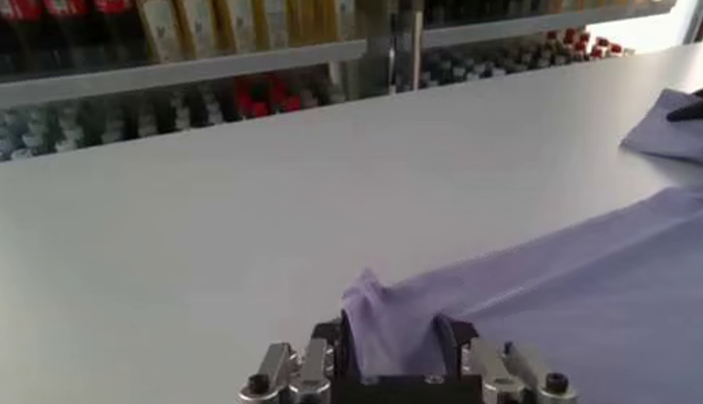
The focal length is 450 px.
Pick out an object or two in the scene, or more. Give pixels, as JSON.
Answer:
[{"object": "fabric", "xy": [399, 327]}]

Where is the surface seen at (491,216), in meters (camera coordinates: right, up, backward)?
(0.088, -0.010, -0.280)

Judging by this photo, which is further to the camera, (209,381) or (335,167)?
(335,167)

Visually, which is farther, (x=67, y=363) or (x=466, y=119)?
(x=466, y=119)

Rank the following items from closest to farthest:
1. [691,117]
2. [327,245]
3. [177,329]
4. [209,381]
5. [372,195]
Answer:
[209,381]
[177,329]
[327,245]
[372,195]
[691,117]

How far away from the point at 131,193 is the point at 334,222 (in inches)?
5.52

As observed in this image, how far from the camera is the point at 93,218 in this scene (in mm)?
284

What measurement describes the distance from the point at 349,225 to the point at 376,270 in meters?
0.041

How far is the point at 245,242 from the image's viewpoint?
0.864 feet

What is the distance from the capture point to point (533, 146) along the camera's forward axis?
1.155 ft

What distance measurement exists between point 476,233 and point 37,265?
250 millimetres

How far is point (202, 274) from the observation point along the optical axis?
0.243m

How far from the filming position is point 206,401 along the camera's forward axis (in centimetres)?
18.3

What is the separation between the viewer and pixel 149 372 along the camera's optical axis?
0.639 feet

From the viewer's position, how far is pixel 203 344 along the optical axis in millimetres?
206

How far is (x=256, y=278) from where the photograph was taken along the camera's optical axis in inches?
9.44

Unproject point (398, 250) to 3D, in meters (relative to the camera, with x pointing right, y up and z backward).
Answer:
(0.027, -0.028, -0.256)

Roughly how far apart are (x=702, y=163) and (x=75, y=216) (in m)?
0.443
